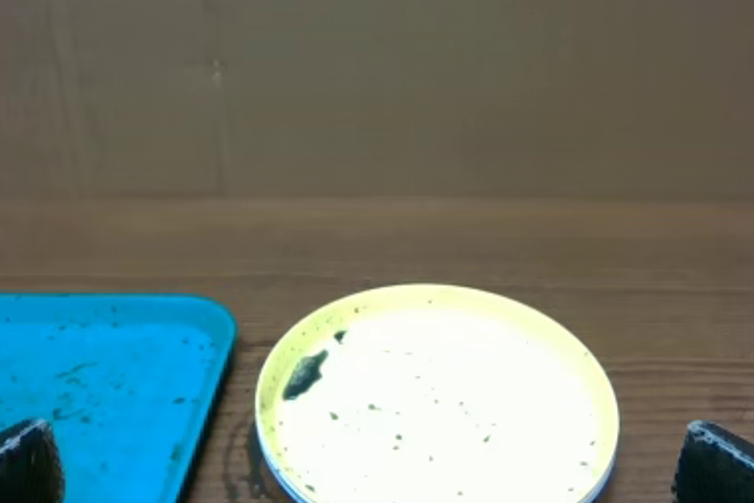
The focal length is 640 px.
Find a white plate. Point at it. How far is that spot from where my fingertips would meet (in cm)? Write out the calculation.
Where the fingertips would meet: pixel (362, 455), depth: about 9.5 cm
White plate: pixel (438, 422), depth: about 33.3 cm
Ahead = object depth - fingertip depth = 33.3 - 9.5 = 23.8 cm
Right of the fingertips: about 3.9 cm
Down from the fingertips: about 7.1 cm
Distance = sqrt(ahead^2 + right^2 + down^2) = sqrt(23.8^2 + 3.9^2 + 7.1^2) = 25.1 cm
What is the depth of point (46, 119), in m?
0.614
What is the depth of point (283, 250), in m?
0.526
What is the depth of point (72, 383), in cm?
37.8
